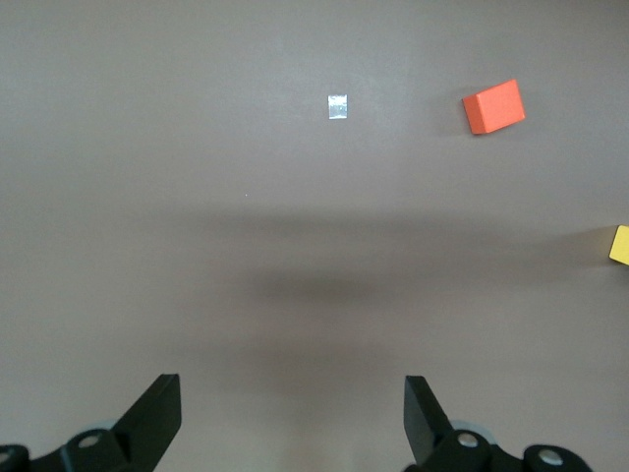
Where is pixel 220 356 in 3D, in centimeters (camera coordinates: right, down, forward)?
(-15.2, 18.2, 59.7)

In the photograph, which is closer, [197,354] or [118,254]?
[118,254]

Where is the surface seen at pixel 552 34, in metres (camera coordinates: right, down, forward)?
(0.293, -0.256, 0.471)

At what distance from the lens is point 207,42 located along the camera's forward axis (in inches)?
18.89

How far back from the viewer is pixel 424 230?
0.54m

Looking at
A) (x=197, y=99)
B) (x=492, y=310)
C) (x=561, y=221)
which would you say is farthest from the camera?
(x=492, y=310)

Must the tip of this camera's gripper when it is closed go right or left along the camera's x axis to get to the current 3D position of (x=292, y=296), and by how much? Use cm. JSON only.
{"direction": "left", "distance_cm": 2.7}

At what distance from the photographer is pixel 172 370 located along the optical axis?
1.983 feet

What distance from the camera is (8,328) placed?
59.2 cm

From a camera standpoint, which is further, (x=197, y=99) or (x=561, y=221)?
(x=561, y=221)

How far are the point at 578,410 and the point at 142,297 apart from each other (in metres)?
0.71

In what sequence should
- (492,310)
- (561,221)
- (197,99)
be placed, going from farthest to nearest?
(492,310) > (561,221) > (197,99)

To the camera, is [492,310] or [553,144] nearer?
[553,144]

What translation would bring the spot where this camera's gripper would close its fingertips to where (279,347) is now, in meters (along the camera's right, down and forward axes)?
(-0.049, 0.104, 0.426)

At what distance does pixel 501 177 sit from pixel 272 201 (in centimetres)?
31.6

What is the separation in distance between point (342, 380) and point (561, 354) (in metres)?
0.34

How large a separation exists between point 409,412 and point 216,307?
470mm

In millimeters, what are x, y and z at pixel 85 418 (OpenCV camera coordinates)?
(-389, 299, 633)

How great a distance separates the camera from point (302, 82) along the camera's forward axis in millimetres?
491

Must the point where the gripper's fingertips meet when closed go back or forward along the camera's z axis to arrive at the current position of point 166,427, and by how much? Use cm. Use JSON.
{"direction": "back", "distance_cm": 2.8}

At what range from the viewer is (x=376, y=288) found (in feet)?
1.85

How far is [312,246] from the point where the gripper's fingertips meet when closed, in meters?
0.39

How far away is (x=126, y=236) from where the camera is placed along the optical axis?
54.8cm

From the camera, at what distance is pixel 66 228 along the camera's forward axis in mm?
547

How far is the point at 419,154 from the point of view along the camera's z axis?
51.2 cm

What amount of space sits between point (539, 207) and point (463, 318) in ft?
0.62

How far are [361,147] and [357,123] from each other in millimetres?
31
